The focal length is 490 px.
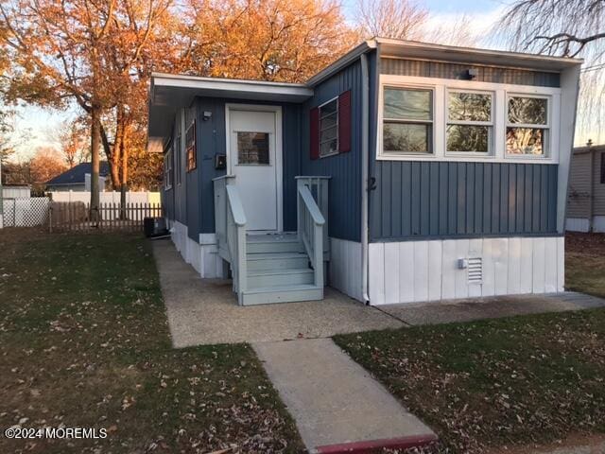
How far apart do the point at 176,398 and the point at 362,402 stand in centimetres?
135

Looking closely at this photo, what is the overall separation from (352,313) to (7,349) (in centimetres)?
364

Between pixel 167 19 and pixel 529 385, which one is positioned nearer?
pixel 529 385

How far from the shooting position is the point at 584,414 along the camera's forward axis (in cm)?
344

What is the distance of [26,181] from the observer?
4312 cm

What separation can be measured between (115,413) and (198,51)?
18.6m

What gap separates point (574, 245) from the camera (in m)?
13.5

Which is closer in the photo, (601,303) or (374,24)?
(601,303)

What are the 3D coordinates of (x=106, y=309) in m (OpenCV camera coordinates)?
(-2.41, 1.02, 6.02)

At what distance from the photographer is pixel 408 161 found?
6.52m

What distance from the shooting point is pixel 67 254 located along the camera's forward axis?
10.8m

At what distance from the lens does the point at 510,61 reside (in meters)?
6.74

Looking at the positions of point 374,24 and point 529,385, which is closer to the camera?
point 529,385

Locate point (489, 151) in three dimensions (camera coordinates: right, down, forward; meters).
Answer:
(2.64, -1.06, 6.95)

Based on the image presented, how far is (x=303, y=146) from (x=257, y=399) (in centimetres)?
579

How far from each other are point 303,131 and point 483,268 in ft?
12.5

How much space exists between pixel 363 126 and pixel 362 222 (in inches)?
49.0

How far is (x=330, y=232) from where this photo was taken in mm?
7629

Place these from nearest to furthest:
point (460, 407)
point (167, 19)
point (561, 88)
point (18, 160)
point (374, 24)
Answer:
point (460, 407) → point (561, 88) → point (167, 19) → point (374, 24) → point (18, 160)

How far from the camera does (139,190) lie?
41344mm

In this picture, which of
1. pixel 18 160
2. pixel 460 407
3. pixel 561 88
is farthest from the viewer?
pixel 18 160

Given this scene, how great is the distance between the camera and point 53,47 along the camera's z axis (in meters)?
17.0

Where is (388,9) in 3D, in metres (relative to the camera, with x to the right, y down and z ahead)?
(3.89, -9.76, 22.06)
